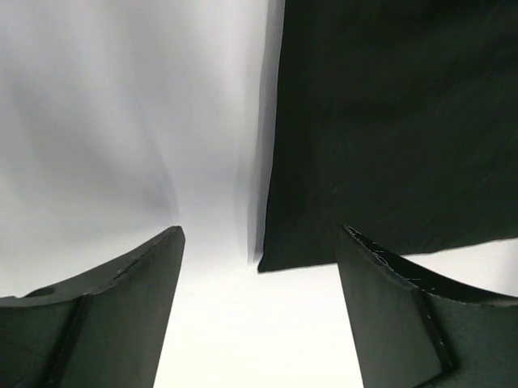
### 3 centimetres forward along the gripper axis — would that still leave it short of the black cloth @ <396, 127>?
Yep.

### What lateral offset separates the black cloth @ <396, 127> from the gripper's fingertips? A rough figure will do.
8 centimetres right.

